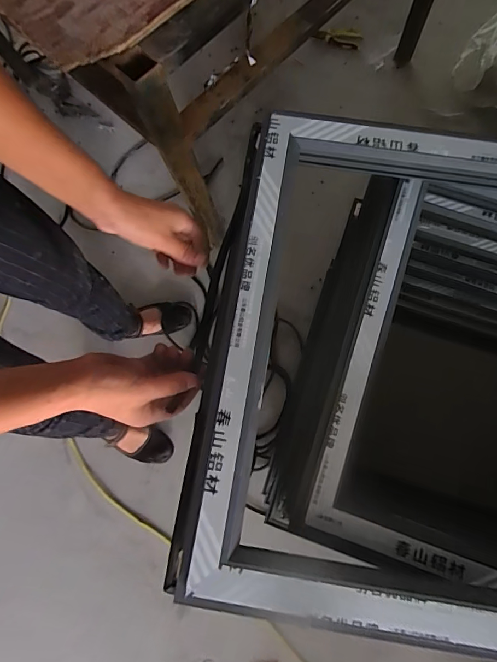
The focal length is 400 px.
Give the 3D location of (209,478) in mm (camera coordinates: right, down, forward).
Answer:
(-33, 127, 385)

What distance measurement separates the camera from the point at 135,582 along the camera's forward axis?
3.749 feet

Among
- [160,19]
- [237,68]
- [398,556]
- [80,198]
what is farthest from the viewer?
[237,68]

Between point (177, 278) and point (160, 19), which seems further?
point (177, 278)

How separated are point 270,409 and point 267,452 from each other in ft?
0.366

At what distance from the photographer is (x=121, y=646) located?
3.770 feet

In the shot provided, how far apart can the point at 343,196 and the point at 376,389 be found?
610mm

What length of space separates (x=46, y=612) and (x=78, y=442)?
43.3 cm

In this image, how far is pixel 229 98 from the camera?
684 millimetres

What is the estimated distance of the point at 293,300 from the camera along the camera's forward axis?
47.27 inches

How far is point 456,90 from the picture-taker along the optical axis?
117.0cm

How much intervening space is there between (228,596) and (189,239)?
353 millimetres

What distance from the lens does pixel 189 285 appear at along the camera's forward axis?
1302mm

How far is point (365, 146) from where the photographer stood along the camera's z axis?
0.417 m

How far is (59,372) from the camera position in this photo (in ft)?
1.356

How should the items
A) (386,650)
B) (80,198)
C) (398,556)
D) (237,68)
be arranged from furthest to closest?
(386,650)
(237,68)
(398,556)
(80,198)

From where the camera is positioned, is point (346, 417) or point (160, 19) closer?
point (346, 417)

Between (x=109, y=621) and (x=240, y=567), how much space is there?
0.996 meters

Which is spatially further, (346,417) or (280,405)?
(280,405)

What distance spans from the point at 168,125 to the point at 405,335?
0.890 m

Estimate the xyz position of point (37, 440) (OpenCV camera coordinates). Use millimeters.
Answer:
(-551, 274, 1162)

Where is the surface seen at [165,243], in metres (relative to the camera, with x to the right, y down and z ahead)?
(-0.090, -0.101, 0.438)

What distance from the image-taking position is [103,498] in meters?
1.179
